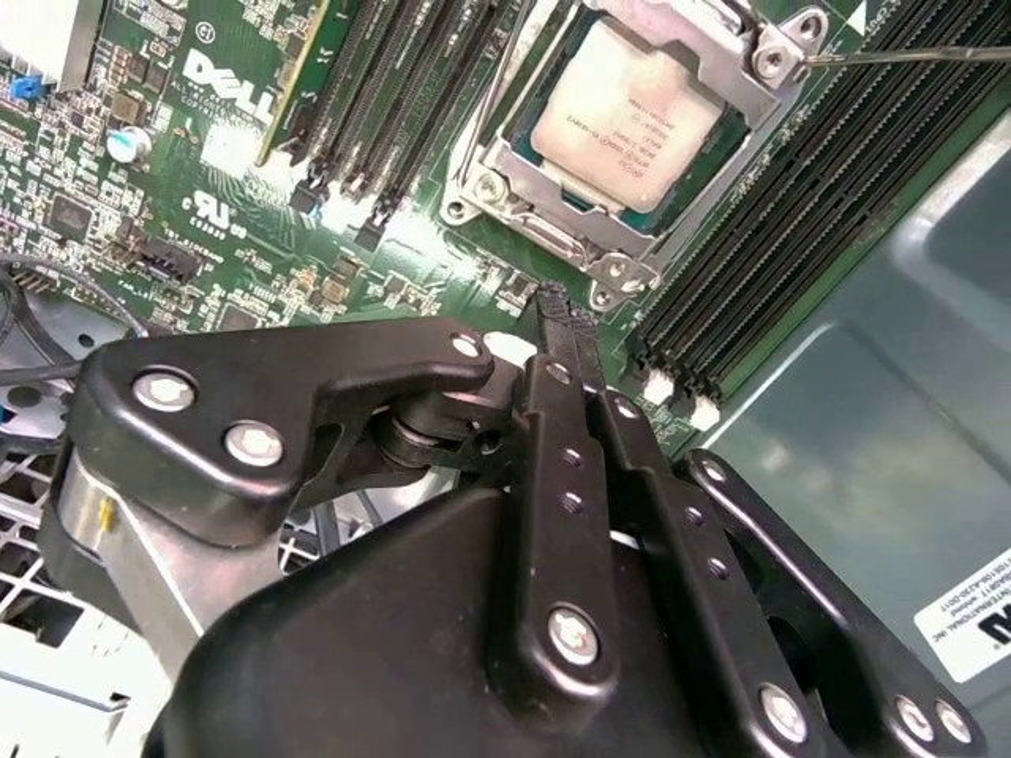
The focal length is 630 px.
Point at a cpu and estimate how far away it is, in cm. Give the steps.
Location: (631, 116)
Opposite edges: (559, 77), (691, 159)
Apparent size = sqrt((691 - 559)^2 + (159 - 77)^2) = 155 px
Actual size: about 4.3 cm
Distance = focal length * actual size / apparent size = 630 * 4.3 / 155 = 17.5 cm
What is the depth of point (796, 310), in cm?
20.7
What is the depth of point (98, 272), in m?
0.205
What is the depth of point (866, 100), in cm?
17.5
